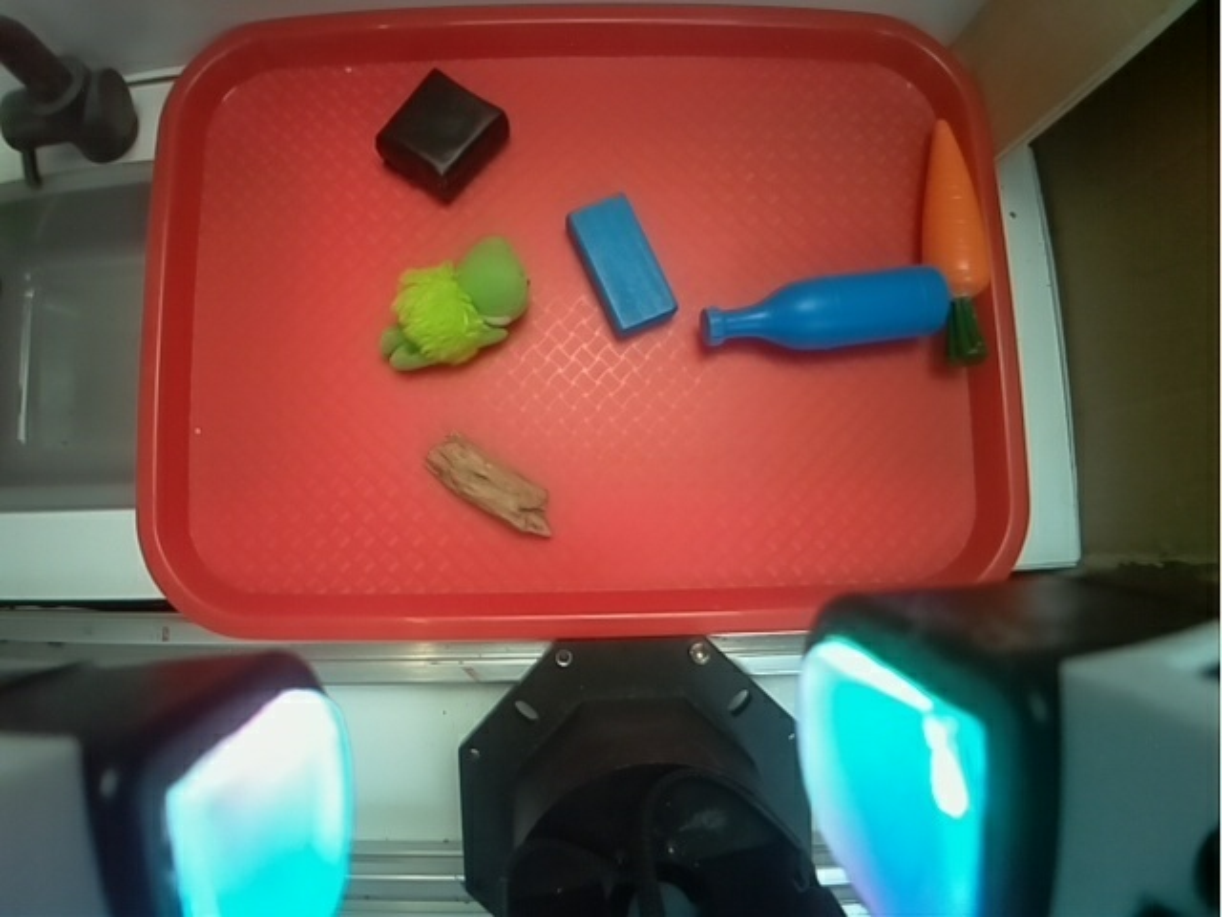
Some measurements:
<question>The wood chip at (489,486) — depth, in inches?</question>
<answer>10.8 in</answer>
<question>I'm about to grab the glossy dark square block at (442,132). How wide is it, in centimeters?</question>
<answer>4.5 cm</answer>
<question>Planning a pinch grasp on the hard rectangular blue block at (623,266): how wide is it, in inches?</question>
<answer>1.2 in</answer>
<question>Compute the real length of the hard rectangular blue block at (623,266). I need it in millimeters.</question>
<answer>61 mm</answer>
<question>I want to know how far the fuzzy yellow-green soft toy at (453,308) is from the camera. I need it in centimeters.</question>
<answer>25.8 cm</answer>
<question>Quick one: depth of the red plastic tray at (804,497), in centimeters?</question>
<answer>28.8 cm</answer>
